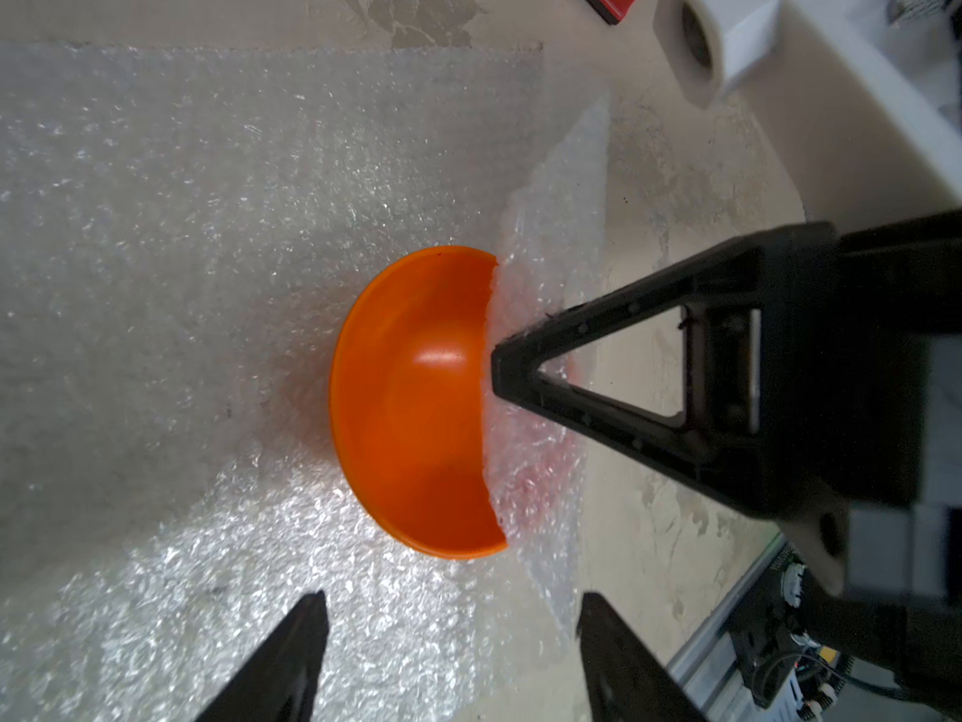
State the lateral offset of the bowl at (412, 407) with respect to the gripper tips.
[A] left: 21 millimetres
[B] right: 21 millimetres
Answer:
A
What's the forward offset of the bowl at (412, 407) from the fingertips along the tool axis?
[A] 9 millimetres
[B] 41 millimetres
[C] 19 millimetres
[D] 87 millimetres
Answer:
D
